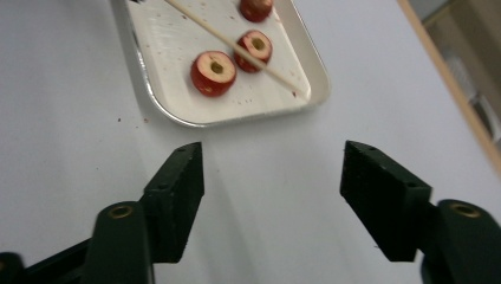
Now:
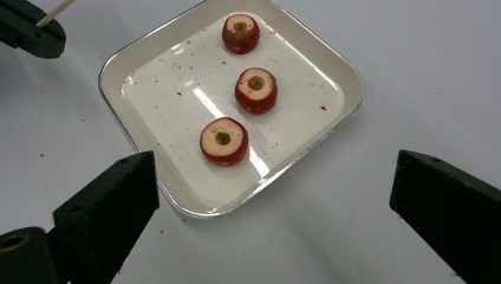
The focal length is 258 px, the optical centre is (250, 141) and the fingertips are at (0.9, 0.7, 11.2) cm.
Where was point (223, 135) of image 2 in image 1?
[216, 66]
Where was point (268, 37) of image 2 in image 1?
[274, 22]
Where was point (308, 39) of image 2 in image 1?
[304, 40]
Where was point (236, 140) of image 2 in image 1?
[228, 74]
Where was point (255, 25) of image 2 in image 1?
[271, 5]
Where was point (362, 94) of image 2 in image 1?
[326, 96]
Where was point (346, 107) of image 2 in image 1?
[311, 101]
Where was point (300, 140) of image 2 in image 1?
[270, 107]
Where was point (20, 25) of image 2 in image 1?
out of view
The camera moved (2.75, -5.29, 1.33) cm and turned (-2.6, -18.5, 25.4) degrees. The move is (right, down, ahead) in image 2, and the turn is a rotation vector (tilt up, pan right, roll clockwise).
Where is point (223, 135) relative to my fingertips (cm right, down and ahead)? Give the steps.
Same point in image 1: (216, 66)
Lens distortion: small
With the camera's turn undone = (216, 66) rotated by (2.6, 18.5, -25.4) degrees = (266, 58)
Shift in y = 58 - 135 = -77 px
Pixels from centre = 58 - 141 = -83 px
Depth = (focal length * move down - pixels from centre * move ahead) / shift = (258 * (-5.29) - (-83) * 1.33) / (-77) = (-1364.82 - (-110.39)) / (-77) = -1254.43 / (-77) = 16.3 cm
Right of the camera = (x - centre x) * depth / focal length = (223 - 250) * 16.3 / 258 = -1.7 cm
Down from the camera = (y - centre y) * depth / focal length = (135 - 141) * 16.3 / 258 = -0.4 cm
From the fingertips = (right, down, depth) - fingertips = (-1.7, -0.4, 16.3) - (0.9, 0.7, 11.2) = (-2.6, -1.1, 5.1) cm
Between the fingers? no
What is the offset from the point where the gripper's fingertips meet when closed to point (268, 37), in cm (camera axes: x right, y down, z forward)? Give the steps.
Same point in image 1: (274, 22)
Lens distortion: small
With the camera's turn undone = (274, 22) rotated by (2.6, 18.5, -25.4) degrees = (300, -16)
Shift in y = -16 - 37 = -53 px
Pixels from centre = -16 - 141 = -157 px
Depth = (focal length * move down - pixels from centre * move ahead) / shift = (258 * (-5.29) - (-157) * 1.33) / (-53) = (-1364.82 - (-208.81)) / (-53) = -1156.01 / (-53) = 21.8 cm
Right of the camera = (x - centre x) * depth / focal length = (268 - 250) * 21.8 / 258 = 1.5 cm
Down from the camera = (y - centre y) * depth / focal length = (37 - 141) * 21.8 / 258 = -8.8 cm
From the fingertips = (right, down, depth) - fingertips = (1.5, -8.8, 21.8) - (0.9, 0.7, 11.2) = (0.6, -9.5, 10.6) cm
Between the fingers? no
